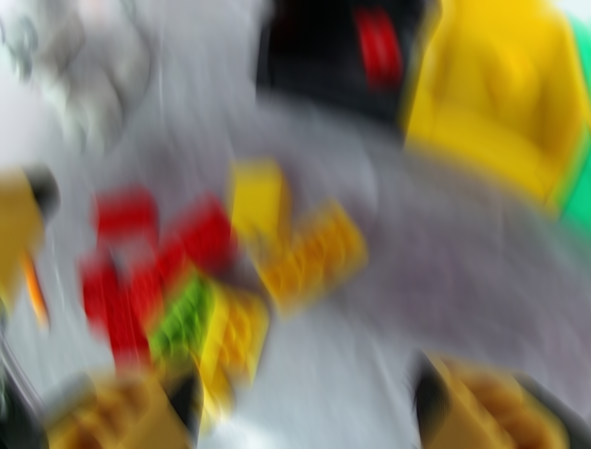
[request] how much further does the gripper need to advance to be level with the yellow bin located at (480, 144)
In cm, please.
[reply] 11.3 centimetres
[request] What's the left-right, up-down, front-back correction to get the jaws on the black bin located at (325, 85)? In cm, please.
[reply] right: 1.3 centimetres, up: 8.0 centimetres, forward: 16.6 centimetres
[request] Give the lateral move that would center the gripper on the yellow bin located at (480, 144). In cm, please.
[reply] right: 10.7 centimetres
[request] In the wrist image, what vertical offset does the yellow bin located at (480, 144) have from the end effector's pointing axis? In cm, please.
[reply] up: 5.4 centimetres
